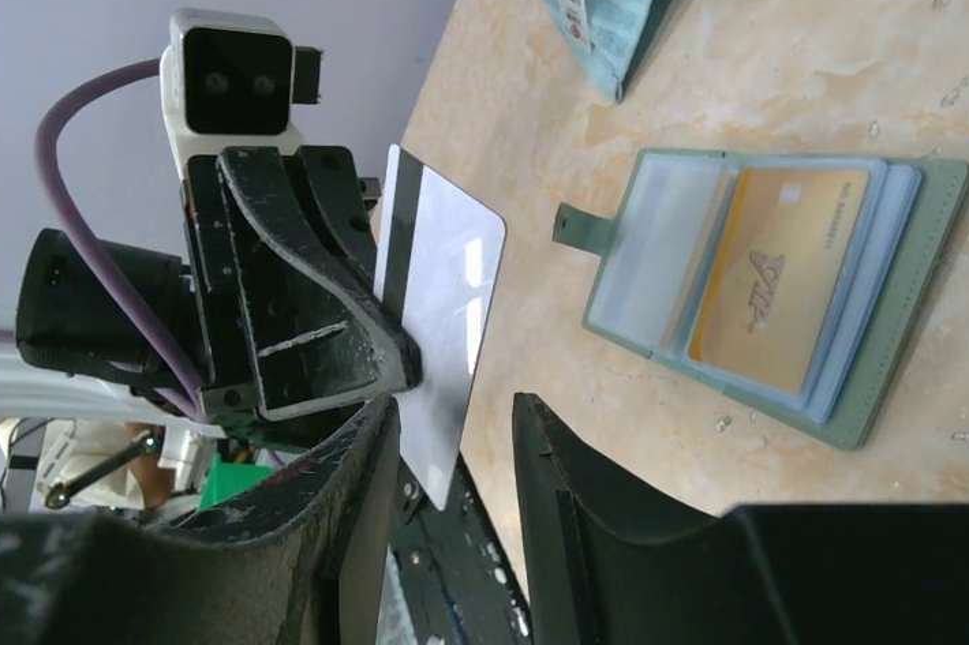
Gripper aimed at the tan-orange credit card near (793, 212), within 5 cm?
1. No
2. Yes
1
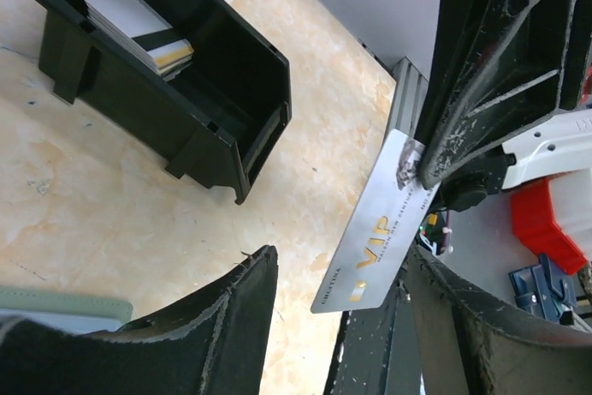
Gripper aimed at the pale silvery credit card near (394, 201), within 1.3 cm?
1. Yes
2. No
2
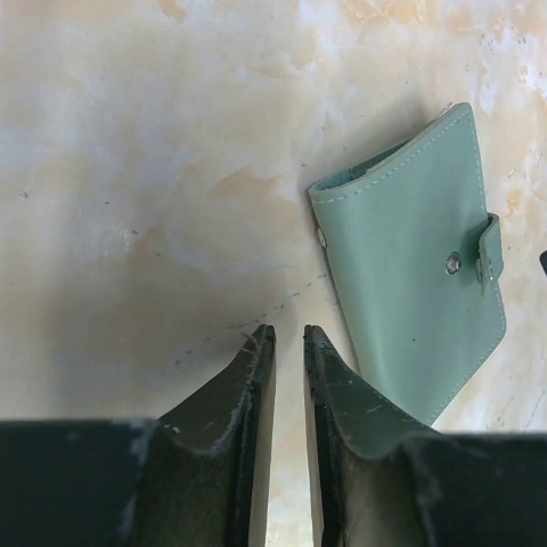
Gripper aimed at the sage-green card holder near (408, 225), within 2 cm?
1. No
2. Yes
1
